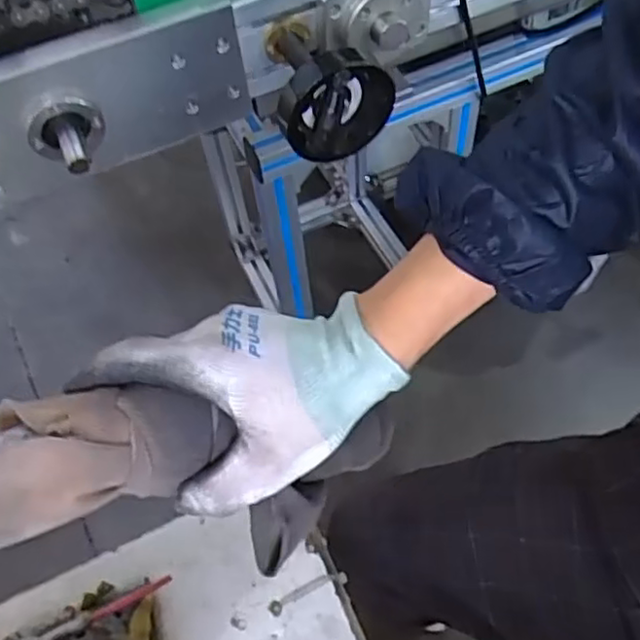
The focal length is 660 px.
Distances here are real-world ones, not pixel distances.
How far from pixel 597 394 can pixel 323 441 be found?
132.7 centimetres

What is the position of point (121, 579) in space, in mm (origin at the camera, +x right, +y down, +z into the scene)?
(-152, 196, 527)

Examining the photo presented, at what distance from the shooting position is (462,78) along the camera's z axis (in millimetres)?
755

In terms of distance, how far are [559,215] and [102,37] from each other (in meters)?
0.375

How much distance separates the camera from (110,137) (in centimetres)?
56.4

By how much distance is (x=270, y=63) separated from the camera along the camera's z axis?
567 millimetres

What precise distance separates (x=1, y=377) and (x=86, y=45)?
41.29 inches

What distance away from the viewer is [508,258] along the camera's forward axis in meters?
0.325

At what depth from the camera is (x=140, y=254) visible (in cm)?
149.1

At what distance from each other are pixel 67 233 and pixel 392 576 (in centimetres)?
115.9

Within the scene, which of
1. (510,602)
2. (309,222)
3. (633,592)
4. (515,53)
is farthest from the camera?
(309,222)

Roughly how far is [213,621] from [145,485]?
0.220 m

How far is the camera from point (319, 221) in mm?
1333

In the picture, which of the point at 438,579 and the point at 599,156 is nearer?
the point at 599,156

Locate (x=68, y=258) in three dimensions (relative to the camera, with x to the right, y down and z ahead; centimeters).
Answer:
(-56.7, -14.2, 147.7)

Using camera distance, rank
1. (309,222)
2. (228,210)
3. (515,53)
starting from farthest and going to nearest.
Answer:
(309,222) → (228,210) → (515,53)

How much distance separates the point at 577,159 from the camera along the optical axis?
0.310 metres

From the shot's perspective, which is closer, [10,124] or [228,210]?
[10,124]

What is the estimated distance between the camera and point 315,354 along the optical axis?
345 millimetres

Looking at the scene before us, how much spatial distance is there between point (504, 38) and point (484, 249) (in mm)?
542

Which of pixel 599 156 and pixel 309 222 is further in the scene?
pixel 309 222

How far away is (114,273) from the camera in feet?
4.836

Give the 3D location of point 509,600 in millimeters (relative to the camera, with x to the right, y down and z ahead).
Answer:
(158, 232, 579)
